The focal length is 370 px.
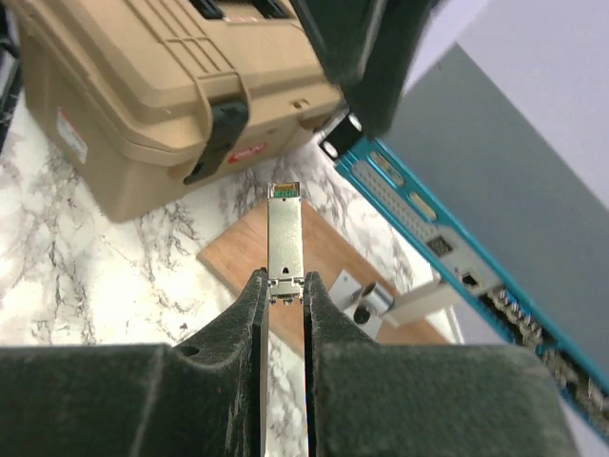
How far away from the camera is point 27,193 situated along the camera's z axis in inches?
16.54

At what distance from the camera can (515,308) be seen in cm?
26.7

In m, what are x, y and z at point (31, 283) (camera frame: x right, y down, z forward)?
(-0.283, 0.053, 0.379)

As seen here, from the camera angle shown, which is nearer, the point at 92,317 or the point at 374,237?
the point at 92,317

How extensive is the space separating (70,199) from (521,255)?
47.9cm

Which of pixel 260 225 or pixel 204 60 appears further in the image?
pixel 260 225

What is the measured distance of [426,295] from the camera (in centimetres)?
46.5

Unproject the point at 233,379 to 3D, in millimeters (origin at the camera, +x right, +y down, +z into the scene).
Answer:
(-12, 25, 62)

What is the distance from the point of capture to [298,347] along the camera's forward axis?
1.609ft

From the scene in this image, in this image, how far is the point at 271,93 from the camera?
433mm

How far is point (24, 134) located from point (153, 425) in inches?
21.57

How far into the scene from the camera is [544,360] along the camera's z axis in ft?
0.924

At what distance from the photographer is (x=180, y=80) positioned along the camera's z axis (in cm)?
32.6

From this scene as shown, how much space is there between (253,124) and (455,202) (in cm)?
23.7

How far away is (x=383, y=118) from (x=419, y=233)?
113 millimetres

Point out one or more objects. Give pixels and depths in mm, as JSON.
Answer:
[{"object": "plug", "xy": [286, 231], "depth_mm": 145}, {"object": "metal stand", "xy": [400, 300], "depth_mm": 511}]

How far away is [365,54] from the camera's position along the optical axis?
0.416 ft

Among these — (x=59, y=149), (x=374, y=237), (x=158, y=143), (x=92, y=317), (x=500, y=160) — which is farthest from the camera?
(x=374, y=237)
